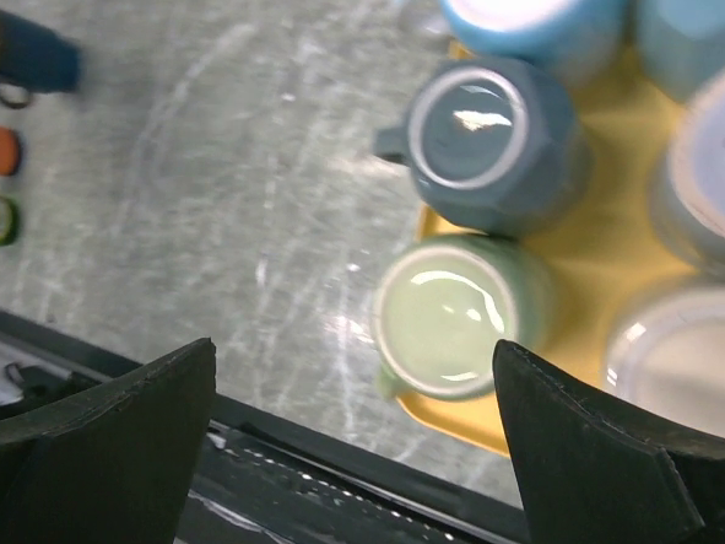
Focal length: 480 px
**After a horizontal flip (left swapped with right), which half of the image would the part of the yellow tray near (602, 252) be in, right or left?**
Left

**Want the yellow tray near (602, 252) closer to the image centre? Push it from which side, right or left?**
Right

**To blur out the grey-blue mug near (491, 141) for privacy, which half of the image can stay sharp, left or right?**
Left

